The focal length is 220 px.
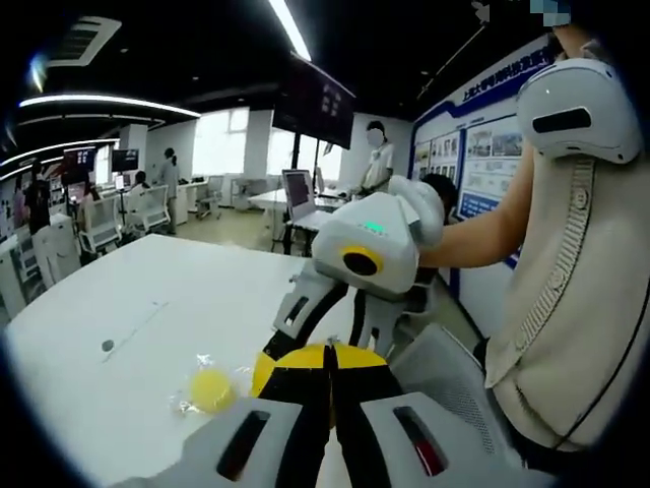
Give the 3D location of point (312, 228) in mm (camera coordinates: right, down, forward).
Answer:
(-73, -68, 935)

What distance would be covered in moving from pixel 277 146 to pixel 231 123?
4.894ft

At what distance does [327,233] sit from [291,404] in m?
0.100

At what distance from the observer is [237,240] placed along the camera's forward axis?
3.117 m

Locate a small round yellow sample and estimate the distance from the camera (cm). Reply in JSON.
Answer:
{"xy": [210, 388], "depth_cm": 24.8}

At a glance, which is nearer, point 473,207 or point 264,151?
point 473,207

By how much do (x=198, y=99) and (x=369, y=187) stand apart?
414.7cm

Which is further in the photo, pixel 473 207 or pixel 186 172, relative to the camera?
pixel 186 172

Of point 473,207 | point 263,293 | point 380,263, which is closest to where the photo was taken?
point 380,263

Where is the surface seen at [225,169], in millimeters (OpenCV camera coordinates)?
(-2609, -1886, 4771)

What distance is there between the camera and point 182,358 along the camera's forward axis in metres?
0.322

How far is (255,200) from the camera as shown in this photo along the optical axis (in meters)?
2.275

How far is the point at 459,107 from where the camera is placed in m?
1.904

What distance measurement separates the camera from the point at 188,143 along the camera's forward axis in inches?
175.96

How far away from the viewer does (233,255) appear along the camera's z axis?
83.5 cm

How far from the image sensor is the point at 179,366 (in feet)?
0.985

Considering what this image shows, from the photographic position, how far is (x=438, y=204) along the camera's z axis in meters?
0.136

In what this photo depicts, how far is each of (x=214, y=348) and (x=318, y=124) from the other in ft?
3.176

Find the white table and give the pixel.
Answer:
[122, 305]
